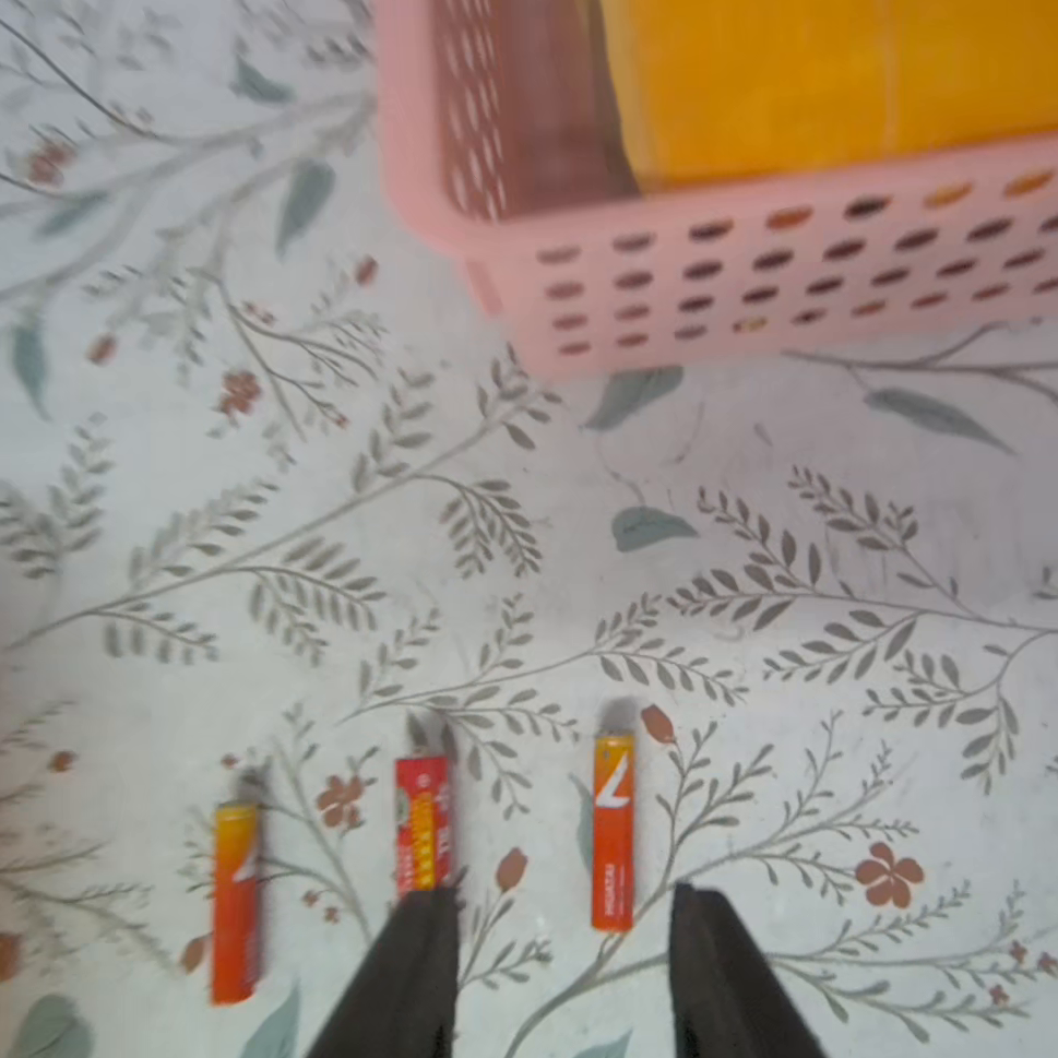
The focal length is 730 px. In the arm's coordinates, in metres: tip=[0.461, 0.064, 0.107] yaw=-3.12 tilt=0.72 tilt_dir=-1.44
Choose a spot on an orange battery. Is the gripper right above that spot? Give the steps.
Orange battery: pixel (617, 744)
Going straight down, the gripper lands at: (598, 836)
Offset right in the picture ≈ 0.005 m
Offset up in the picture ≈ 0.020 m
Picture right, in the arm's axes = (cos(yaw), sin(yaw)) = (cos(-3.12), sin(-3.12)) = (-1.000, -0.022)
Picture up, in the arm's axes = (-sin(yaw), cos(yaw)) = (0.022, -1.000)
Move = offset right · picture right + offset up · picture up = 0.005 · (-1.000, -0.022) + 0.020 · (0.022, -1.000) = (-0.005, -0.020) m
Goal = tip + move = (0.461, 0.064) + (-0.005, -0.020) = (0.456, 0.044) m
Length of the move = √((-0.005)² + (-0.020)²) = 0.021 m
Lined up (within 0.02 m)? 0.021 ≥ 0.02, so no
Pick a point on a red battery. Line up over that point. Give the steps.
Red battery: pixel (420, 775)
Going straight down, the gripper lands at: (598, 836)
Offset right in the picture ≈ -0.044 m
Offset up in the picture ≈ 0.012 m
Picture right, in the arm's axes = (cos(yaw), sin(yaw)) = (cos(-3.12), sin(-3.12)) = (-1.000, -0.022)
Picture up, in the arm's axes = (-sin(yaw), cos(yaw)) = (0.022, -1.000)
Move = offset right · picture right + offset up · picture up = -0.044 · (-1.000, -0.022) + 0.012 · (0.022, -1.000) = (0.044, -0.011) m
Goal = tip + move = (0.461, 0.064) + (0.044, -0.011) = (0.505, 0.053) m
Length of the move = √(0.044² + (-0.011)²) = 0.045 m
Already lined up (within 0.02 m)? 0.045 ≥ 0.02, so no
